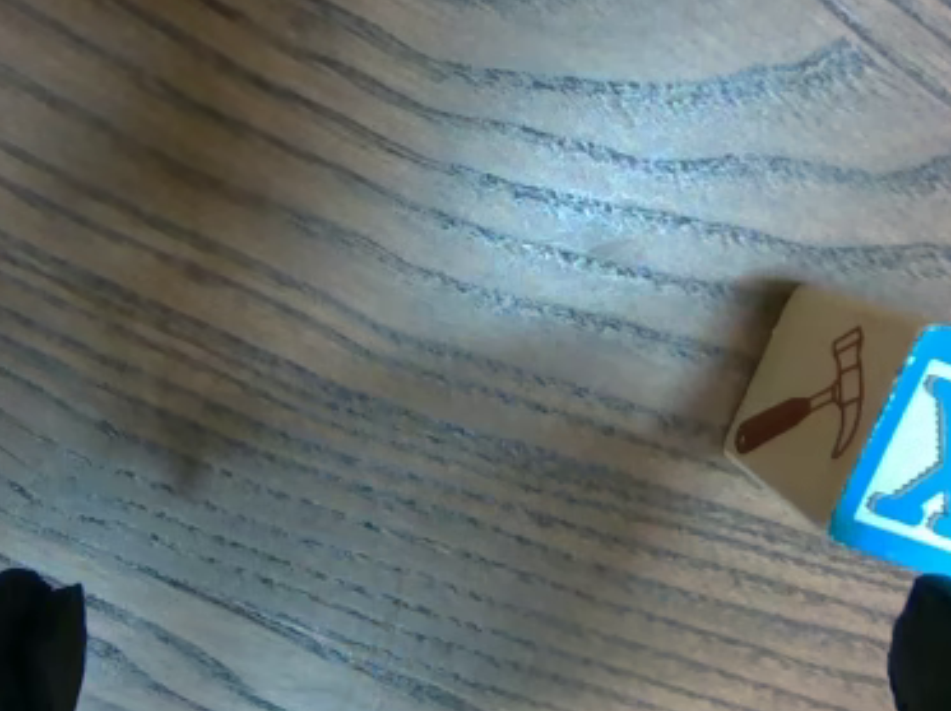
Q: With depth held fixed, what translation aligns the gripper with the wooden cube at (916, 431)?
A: Right by 2 inches, up by 1 inch
